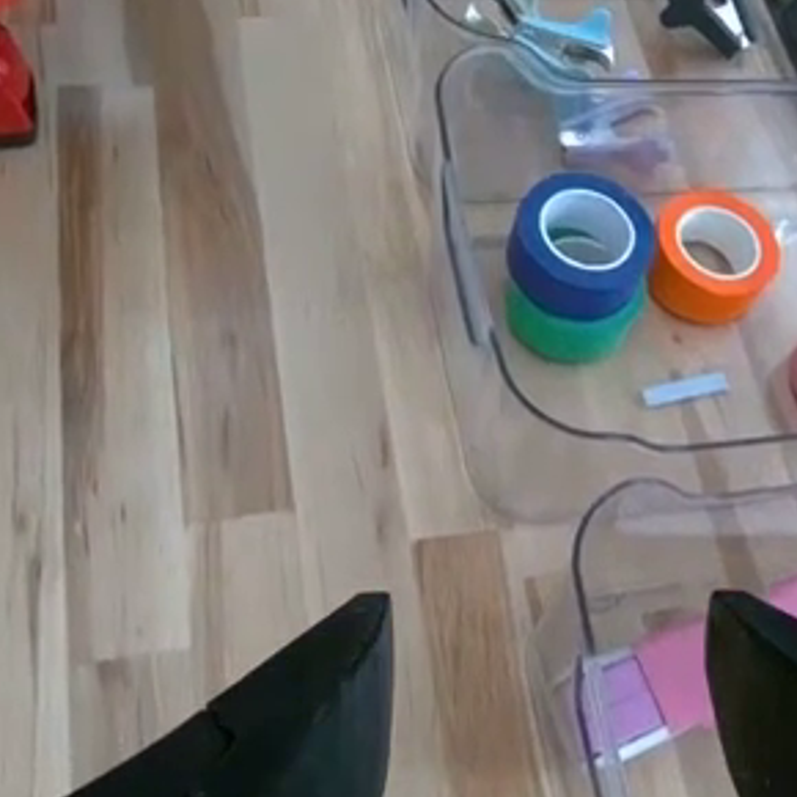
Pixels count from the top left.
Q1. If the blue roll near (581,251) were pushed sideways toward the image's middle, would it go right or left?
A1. left

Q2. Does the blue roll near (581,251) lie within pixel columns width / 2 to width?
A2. yes

